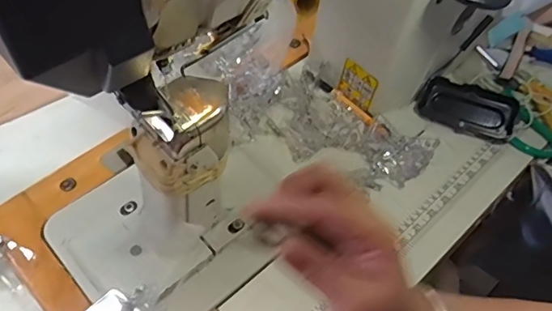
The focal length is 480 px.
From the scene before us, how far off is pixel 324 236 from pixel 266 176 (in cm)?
26.1

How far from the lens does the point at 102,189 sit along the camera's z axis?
49.0 centimetres

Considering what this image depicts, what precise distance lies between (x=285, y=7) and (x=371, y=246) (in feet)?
1.52

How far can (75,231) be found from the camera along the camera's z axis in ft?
1.54

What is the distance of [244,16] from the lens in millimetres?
295

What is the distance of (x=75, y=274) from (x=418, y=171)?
14.43 inches

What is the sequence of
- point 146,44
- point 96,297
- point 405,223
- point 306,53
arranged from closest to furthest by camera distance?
point 146,44, point 96,297, point 405,223, point 306,53

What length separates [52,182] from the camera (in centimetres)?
50.4

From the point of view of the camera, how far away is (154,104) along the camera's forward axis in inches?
12.44

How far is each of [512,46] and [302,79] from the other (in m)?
0.30

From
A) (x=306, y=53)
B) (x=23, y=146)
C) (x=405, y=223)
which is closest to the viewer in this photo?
(x=405, y=223)

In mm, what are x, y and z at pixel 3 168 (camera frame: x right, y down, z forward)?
(-305, 15, 540)

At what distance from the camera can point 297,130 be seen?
0.55 meters

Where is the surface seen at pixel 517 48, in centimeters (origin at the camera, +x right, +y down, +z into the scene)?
(33.0, -14.5, 65.8)

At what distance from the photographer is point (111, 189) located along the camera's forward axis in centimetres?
49.1

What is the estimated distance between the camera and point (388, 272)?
10.71 inches

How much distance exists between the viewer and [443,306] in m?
0.32

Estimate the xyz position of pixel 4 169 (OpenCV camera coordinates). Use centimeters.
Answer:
(-30.3, 1.6, 53.7)

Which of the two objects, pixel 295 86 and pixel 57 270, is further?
pixel 295 86

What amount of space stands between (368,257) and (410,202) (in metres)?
0.27

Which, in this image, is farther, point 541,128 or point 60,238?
point 541,128

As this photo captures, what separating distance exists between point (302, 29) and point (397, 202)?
0.933ft

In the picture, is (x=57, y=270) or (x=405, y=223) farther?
(x=405, y=223)
